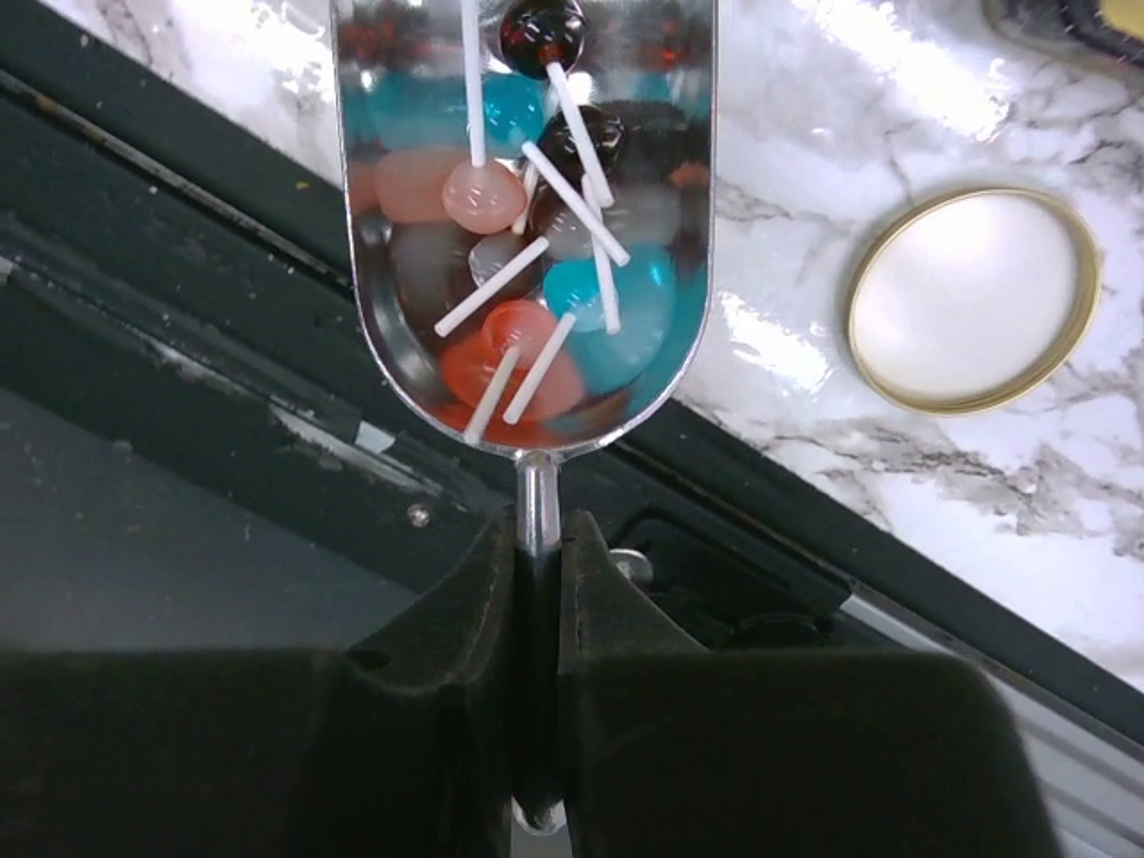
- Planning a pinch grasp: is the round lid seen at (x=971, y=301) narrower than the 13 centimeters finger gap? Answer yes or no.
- Yes.
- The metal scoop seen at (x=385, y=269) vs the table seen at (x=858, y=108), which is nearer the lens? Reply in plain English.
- the metal scoop
